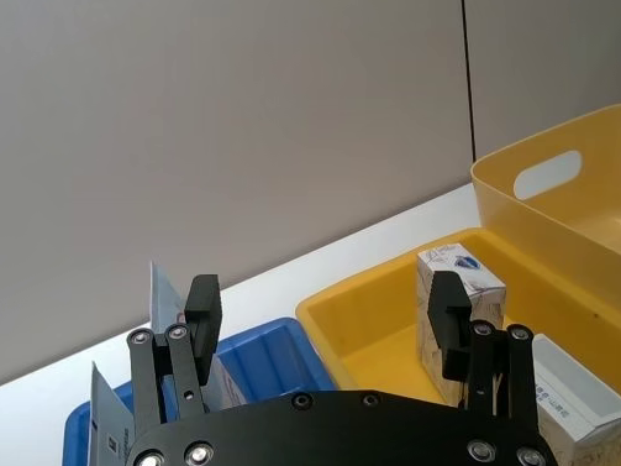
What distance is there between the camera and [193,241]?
51.2 centimetres

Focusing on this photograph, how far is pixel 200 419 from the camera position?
0.394ft

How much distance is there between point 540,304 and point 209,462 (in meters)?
0.318

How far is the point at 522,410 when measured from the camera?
137 millimetres

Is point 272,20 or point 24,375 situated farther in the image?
point 24,375

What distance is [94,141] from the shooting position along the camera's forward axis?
1.409ft

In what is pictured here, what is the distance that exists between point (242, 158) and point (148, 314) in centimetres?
19.9

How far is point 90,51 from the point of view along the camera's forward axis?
0.398 meters

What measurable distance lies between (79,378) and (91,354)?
0.031 metres

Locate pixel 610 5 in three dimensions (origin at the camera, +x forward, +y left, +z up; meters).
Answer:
(0.596, -0.370, 0.280)

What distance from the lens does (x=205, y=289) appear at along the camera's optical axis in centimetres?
17.0

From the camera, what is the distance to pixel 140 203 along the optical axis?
1.545ft

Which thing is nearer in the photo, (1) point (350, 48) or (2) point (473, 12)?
(1) point (350, 48)

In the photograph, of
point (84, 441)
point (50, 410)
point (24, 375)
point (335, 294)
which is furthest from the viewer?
point (24, 375)

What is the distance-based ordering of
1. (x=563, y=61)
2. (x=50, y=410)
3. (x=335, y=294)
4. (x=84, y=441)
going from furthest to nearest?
(x=563, y=61) > (x=50, y=410) > (x=335, y=294) > (x=84, y=441)

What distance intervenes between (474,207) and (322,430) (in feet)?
1.661

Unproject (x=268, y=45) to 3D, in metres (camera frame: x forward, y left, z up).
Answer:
(0.454, 0.039, 0.175)

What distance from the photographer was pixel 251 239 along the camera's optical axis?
53.8cm

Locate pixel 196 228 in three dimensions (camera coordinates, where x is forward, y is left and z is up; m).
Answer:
(0.506, 0.119, 0.005)

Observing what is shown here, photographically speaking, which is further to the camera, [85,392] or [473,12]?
[473,12]

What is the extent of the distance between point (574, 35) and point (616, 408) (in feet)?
1.737

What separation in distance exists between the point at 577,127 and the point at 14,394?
59.0 centimetres

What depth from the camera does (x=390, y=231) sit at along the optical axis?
0.571 meters
